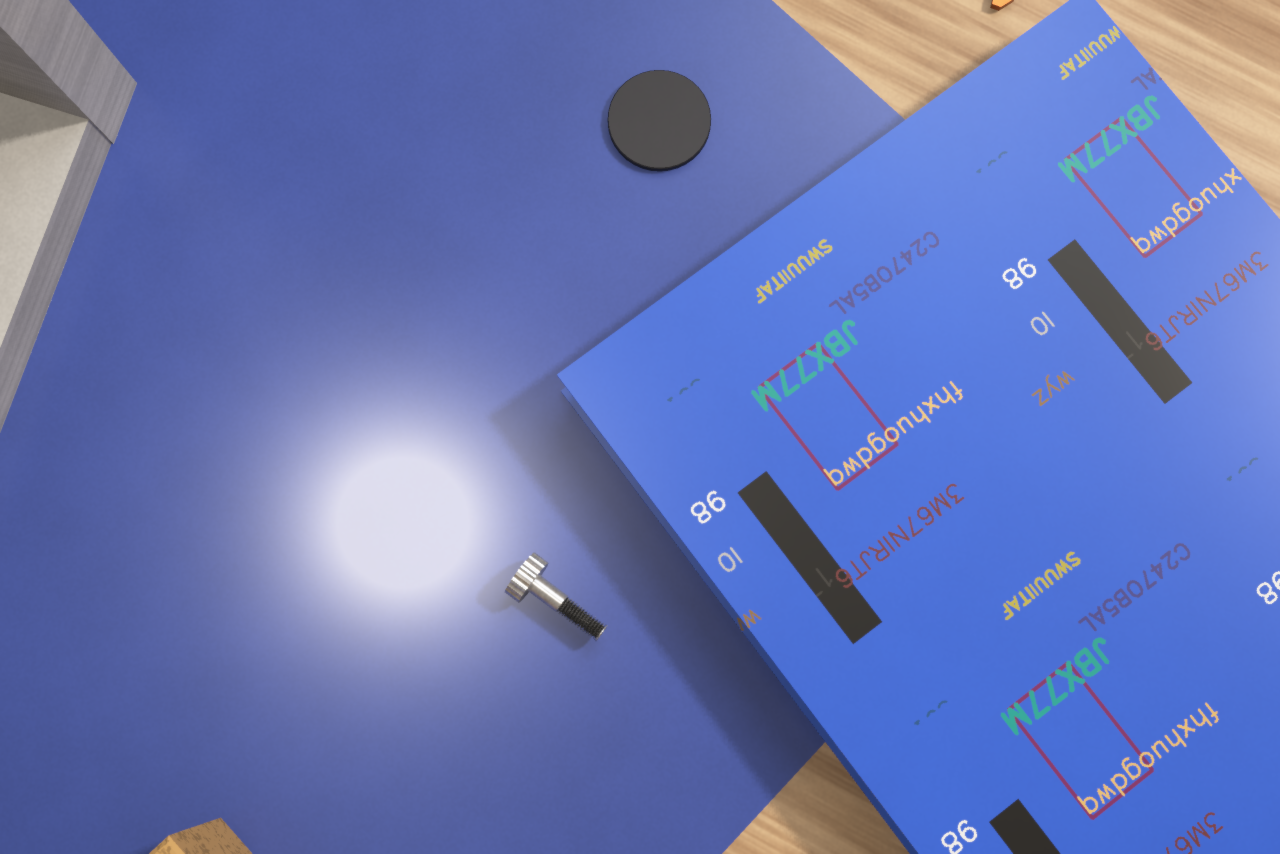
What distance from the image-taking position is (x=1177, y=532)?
291mm

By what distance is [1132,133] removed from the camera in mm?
304

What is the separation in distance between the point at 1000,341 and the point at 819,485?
4.5 cm

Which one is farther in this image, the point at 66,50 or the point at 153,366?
the point at 153,366

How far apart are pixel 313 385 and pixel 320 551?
33mm

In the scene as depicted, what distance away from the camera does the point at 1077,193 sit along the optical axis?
30.2 centimetres

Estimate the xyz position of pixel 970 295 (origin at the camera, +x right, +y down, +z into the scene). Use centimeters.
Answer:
(6.3, -2.5, 29.8)

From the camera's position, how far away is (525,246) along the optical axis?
1.042ft

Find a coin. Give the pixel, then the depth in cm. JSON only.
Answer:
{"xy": [659, 120], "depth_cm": 32.0}

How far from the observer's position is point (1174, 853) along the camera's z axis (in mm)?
282

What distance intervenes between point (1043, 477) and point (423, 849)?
0.14m

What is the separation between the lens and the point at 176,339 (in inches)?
12.36

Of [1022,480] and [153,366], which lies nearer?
[1022,480]

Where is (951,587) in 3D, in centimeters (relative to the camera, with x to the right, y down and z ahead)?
(5.8, 3.0, 28.9)

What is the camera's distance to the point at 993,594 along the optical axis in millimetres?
289

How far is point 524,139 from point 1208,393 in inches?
5.66

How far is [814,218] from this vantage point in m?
0.30
